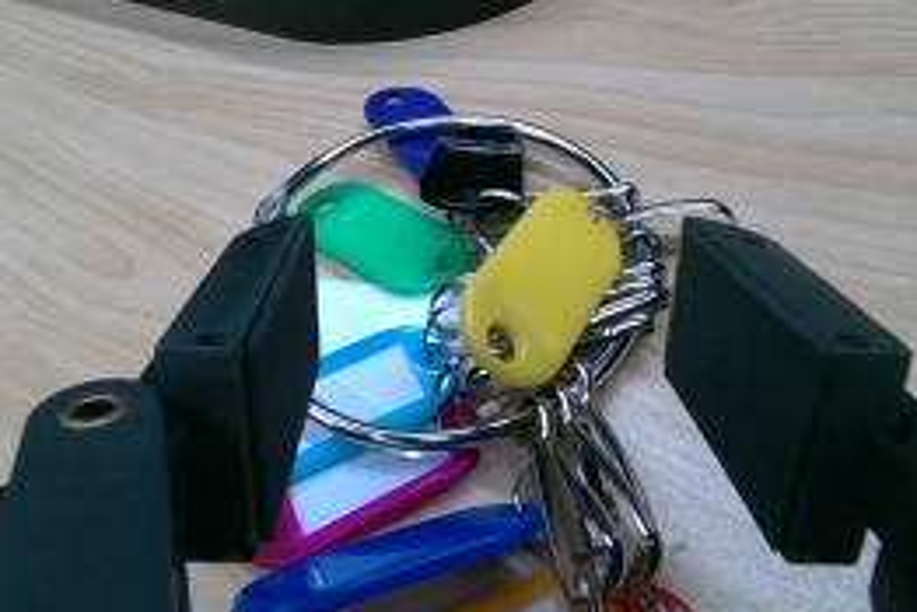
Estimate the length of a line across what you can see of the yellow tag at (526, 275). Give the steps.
Actual size ≈ 2.1 cm
Edge pixels: (493, 248), (585, 323)
Size in pixels = √((585 − 493)² + (323 − 248)²) = 119 px
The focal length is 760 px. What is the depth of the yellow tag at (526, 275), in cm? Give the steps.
Distance = focal length × actual size / size in pixels = 760 × 2.1 / 119 = 13.4 cm
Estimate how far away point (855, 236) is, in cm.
15.6
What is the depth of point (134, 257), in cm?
18.6
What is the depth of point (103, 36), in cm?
26.3
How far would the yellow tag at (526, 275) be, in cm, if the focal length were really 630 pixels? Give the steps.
Distance = focal length × actual size / size in pixels = 630 × 2.1 / 119 = 11.1 cm
